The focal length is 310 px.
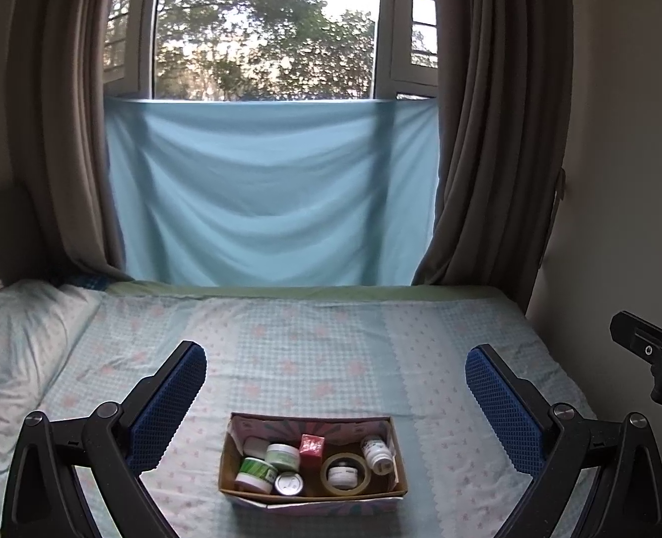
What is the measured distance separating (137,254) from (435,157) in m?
1.24

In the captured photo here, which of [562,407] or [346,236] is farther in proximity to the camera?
[346,236]

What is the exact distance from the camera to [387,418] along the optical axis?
0.54 m

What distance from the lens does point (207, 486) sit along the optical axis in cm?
45.8

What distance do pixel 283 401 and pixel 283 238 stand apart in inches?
24.64

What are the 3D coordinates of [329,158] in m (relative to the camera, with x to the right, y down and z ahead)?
(-0.007, -0.371, 1.004)

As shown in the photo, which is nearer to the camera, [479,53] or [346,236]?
[479,53]

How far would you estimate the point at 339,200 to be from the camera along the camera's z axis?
1.08m

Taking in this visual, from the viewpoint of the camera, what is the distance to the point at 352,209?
43.32 inches

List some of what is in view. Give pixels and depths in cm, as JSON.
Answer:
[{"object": "white pill bottle", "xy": [376, 451], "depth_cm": 48.9}, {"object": "red cube", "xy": [313, 443], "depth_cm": 48.2}, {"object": "shallow cardboard box", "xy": [313, 499], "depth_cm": 39.2}, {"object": "small tin", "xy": [289, 483], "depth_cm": 46.0}, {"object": "bed", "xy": [337, 351], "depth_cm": 80.2}, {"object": "tape roll", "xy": [347, 472], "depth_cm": 47.6}]

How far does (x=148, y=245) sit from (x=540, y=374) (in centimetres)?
147.1

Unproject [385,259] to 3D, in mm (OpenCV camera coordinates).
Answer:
(213, -37, 1213)

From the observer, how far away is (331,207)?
1087 mm

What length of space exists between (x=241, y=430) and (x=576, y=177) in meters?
1.16

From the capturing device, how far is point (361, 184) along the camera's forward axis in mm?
1058

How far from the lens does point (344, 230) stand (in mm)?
1139

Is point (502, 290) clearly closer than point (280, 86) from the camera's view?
No

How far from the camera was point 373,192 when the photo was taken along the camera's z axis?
1.07 m
